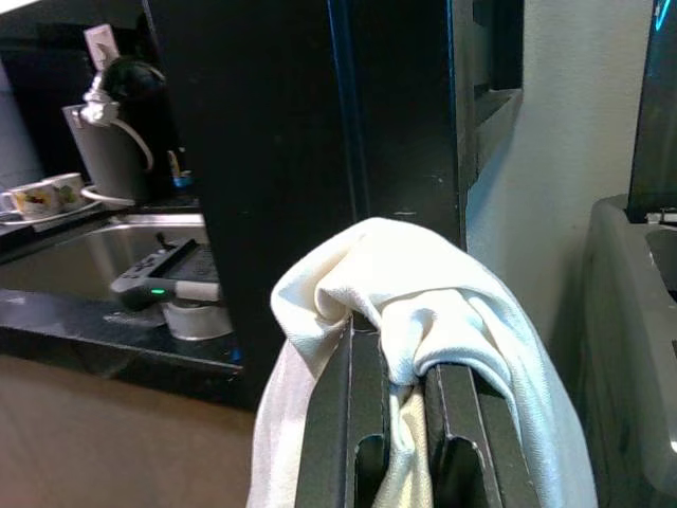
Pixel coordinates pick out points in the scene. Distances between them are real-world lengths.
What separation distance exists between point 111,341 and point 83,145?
77.2cm

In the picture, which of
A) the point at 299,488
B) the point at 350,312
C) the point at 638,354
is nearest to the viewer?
the point at 299,488

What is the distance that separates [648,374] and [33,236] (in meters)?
1.024

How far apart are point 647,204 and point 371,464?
688mm

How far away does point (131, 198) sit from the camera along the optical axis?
1.022 metres

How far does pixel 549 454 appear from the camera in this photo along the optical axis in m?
0.076

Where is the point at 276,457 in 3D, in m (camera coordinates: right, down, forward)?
(-0.013, 0.039, 0.084)

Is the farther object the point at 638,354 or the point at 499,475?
the point at 638,354

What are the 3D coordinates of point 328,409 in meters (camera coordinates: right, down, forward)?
(-0.002, 0.025, 0.071)

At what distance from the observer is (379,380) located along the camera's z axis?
0.251 feet

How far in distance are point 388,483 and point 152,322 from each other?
41.2 cm

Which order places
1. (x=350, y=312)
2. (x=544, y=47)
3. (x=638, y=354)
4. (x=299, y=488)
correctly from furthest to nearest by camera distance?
(x=544, y=47)
(x=638, y=354)
(x=350, y=312)
(x=299, y=488)

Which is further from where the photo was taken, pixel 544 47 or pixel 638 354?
pixel 544 47

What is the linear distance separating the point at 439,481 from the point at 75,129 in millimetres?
1170

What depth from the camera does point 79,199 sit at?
102.5cm

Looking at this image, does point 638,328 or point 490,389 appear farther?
point 638,328

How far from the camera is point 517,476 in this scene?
62 mm

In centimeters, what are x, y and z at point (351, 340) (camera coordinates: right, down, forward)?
(0.2, 1.7, 8.6)

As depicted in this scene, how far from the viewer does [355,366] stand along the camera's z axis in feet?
0.261

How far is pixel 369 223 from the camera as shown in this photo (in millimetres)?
105

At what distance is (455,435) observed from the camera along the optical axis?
6.6 cm

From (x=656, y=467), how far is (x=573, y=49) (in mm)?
599

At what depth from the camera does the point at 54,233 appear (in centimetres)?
88.7
